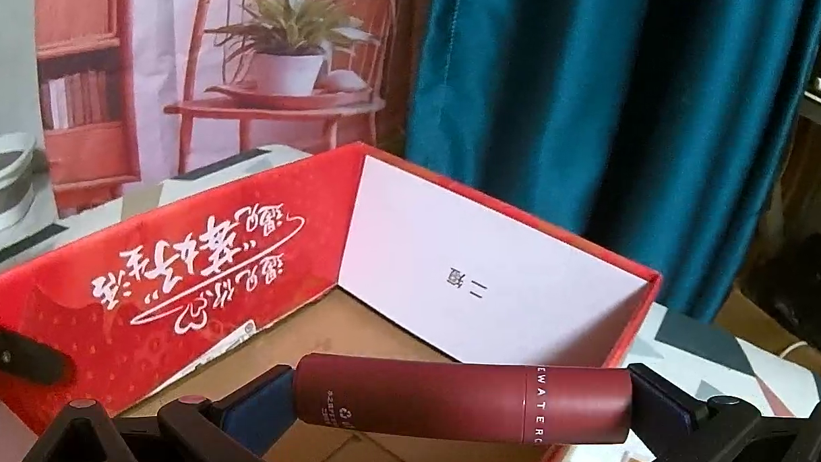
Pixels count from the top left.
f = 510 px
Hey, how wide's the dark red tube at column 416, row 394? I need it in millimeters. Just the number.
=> 20
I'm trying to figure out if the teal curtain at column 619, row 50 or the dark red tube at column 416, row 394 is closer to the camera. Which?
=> dark red tube
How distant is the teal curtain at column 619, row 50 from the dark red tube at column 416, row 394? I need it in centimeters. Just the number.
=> 41.9
